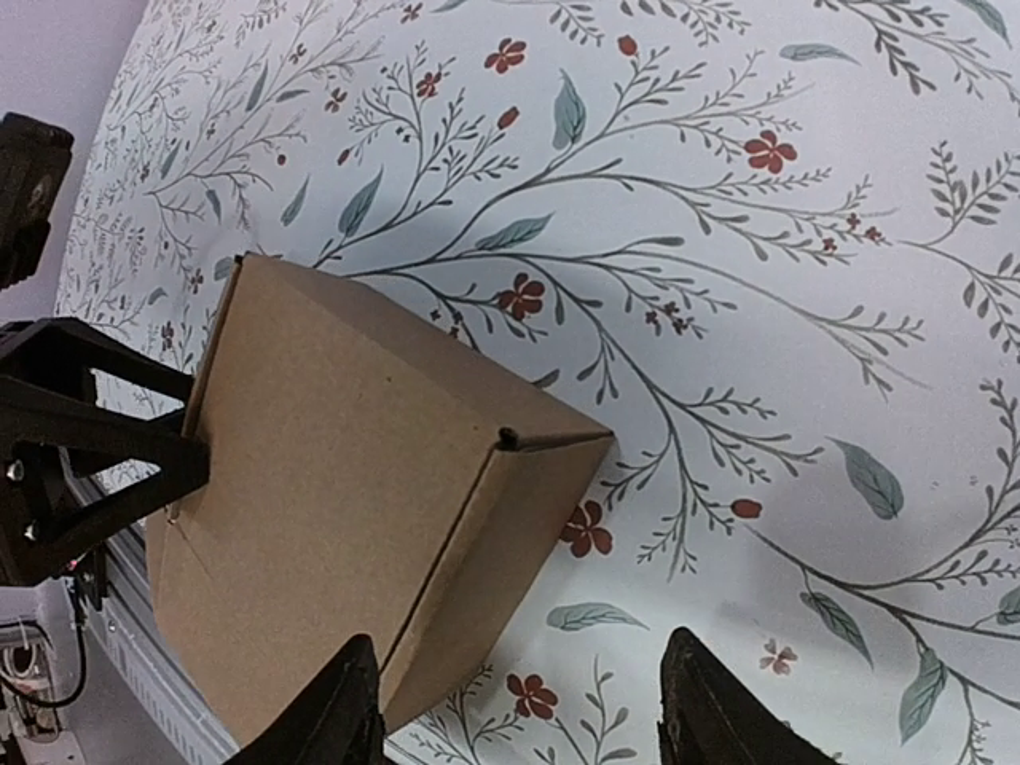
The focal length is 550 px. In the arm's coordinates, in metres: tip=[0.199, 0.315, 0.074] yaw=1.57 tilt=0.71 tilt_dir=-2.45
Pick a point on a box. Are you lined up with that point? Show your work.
Box: pixel (391, 494)
Going straight down, the gripper lands at: (624, 576)
Error right in the image ~ -0.034 m
Error up in the image ~ 0.029 m
Image right, in the arm's axes = (cos(yaw), sin(yaw)) = (cos(1.57), sin(1.57)) = (0.001, 1.000)
Image up, in the arm's axes = (-sin(yaw), cos(yaw)) = (-1.000, 0.001)
Move = error right * image right + error up * image up = -0.034 * (0.001, 1.000) + 0.029 * (-1.000, 0.001) = (-0.029, -0.034) m
Target = tip + move = (0.199, 0.315) + (-0.029, -0.034) = (0.170, 0.281) m
Distance to move = sqrt((-0.029)**2 + (-0.034)**2) = 0.045 m
Lined up (within 0.02 m)? 0.045 >= 0.02, so no
